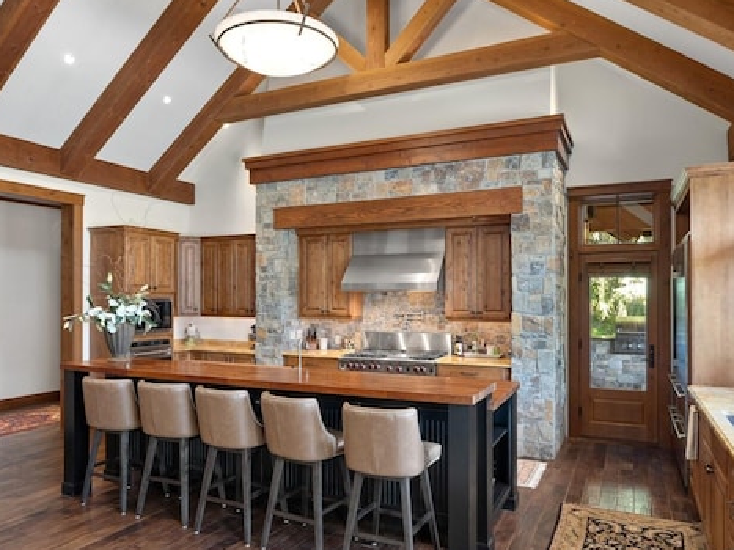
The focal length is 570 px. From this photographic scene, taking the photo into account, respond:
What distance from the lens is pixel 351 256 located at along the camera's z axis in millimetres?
7030

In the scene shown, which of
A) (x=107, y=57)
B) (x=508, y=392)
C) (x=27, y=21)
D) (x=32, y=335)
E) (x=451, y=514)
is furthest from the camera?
(x=32, y=335)

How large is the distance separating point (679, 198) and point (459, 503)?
3459 millimetres

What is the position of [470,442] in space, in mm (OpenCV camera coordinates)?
(598, 962, 3353)

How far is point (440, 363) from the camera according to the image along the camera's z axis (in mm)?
6035

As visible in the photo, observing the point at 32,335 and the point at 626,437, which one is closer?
the point at 626,437

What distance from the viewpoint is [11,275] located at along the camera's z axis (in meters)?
8.15

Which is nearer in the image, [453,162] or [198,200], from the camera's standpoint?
[453,162]

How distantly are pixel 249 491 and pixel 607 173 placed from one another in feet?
16.1

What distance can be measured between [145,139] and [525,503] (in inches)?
249

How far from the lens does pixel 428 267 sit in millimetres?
6454

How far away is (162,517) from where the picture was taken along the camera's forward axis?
4.29 metres

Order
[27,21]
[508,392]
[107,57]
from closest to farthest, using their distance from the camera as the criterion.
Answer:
1. [508,392]
2. [27,21]
3. [107,57]

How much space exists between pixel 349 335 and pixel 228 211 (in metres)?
2.89

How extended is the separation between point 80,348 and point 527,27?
649cm

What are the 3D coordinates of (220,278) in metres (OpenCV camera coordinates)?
(-2.19, 0.05, 8.58)

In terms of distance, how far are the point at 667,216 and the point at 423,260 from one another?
2.62 meters

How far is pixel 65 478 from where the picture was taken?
4.79m

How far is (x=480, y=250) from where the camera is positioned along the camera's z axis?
20.9 ft

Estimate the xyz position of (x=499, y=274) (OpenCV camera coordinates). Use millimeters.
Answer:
(1443, -14, 6281)

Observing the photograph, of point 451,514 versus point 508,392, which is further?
point 508,392

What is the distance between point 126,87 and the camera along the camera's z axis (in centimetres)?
640

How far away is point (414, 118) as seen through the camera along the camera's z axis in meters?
6.48
